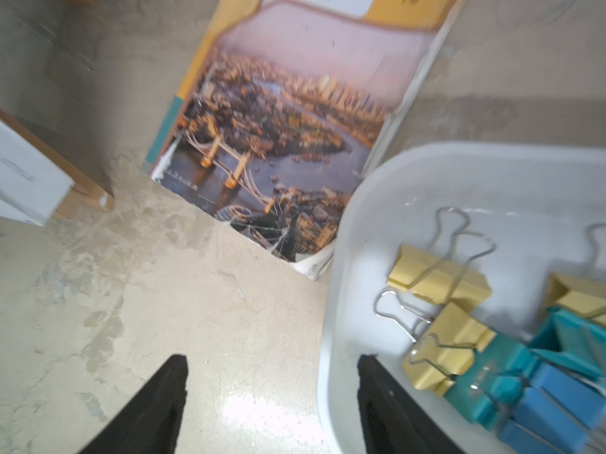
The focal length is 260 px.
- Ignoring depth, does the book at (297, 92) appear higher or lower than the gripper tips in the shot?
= Higher.
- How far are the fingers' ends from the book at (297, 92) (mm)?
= 183
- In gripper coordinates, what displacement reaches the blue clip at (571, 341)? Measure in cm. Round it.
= 16 to the right, 3 down, 4 forward
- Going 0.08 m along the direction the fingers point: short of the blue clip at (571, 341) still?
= No.
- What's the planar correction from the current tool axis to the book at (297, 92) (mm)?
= 18 to the right, 85 up
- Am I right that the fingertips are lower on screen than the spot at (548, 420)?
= No.
